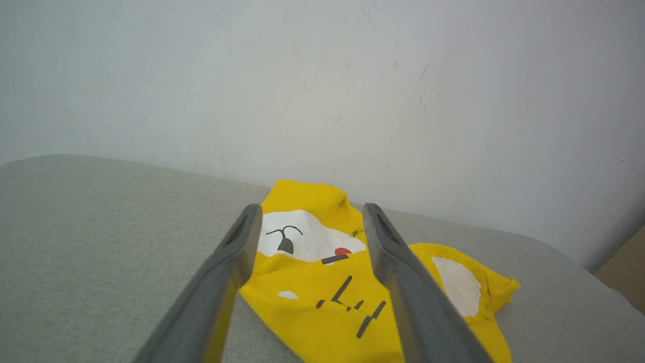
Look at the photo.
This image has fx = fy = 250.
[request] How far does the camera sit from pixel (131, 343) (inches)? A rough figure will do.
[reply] 7 inches
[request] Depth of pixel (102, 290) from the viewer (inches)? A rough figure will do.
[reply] 8 inches
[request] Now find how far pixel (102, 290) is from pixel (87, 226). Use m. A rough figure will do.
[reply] 0.10 meters
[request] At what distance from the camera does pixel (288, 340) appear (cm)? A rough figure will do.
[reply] 18 centimeters
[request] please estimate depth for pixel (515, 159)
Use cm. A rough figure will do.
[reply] 63 centimeters
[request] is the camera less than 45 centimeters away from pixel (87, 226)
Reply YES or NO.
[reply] YES
